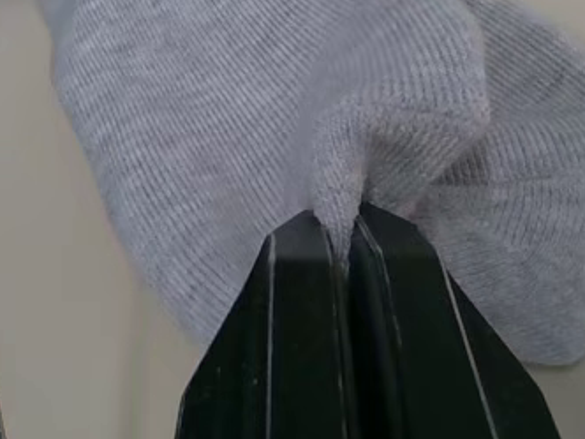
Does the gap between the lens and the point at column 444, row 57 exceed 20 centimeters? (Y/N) N.
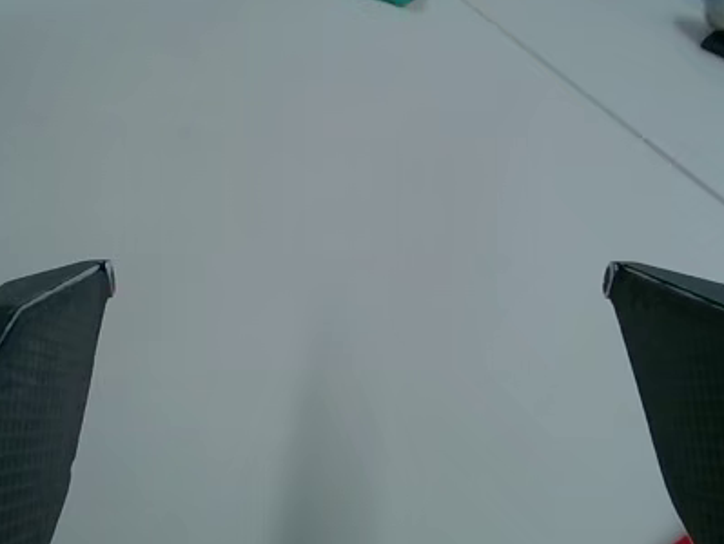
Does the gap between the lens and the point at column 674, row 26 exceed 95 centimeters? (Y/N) N.
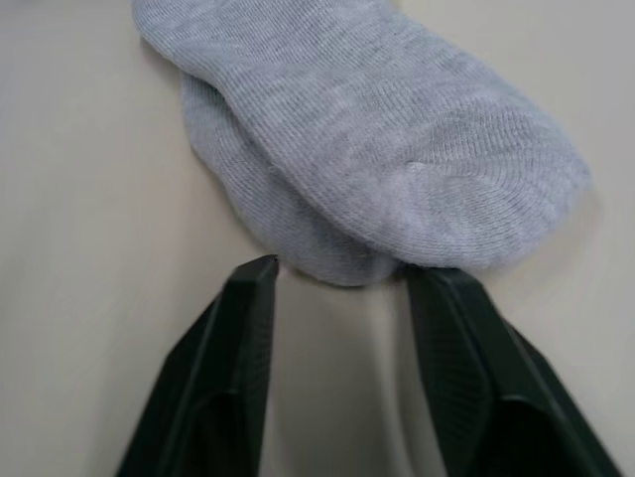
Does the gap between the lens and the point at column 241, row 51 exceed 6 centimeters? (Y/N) Y.
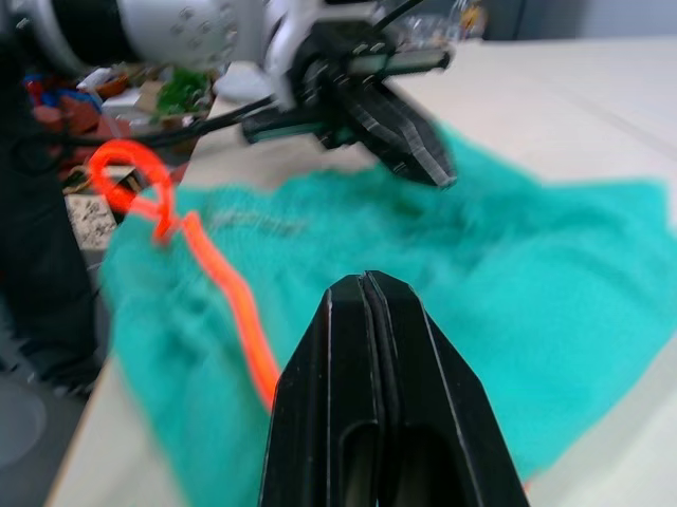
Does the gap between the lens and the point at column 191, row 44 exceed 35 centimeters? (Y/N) N.
